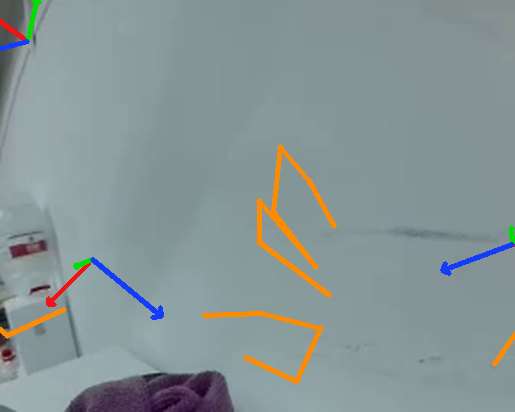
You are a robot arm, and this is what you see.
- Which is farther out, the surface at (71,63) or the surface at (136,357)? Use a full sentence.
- Of the surface at (71,63) and the surface at (136,357), the one sitting further away is the surface at (71,63).
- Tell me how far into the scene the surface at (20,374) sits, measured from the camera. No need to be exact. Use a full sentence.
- Measured from the camera, the surface at (20,374) is 781 mm away.
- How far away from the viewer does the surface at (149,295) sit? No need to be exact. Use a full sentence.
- From the lens, the surface at (149,295) is about 547 mm away.
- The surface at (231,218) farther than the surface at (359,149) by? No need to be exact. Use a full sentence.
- Subtracting the depth of the surface at (359,149) from that of the surface at (231,218) gives 101 mm.
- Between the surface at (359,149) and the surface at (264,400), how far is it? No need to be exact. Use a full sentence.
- The 3D distance between the surface at (264,400) and the surface at (359,149) comes to 370 mm.
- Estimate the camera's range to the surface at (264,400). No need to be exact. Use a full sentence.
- In this image, the depth of the surface at (264,400) is roughly 356 mm.
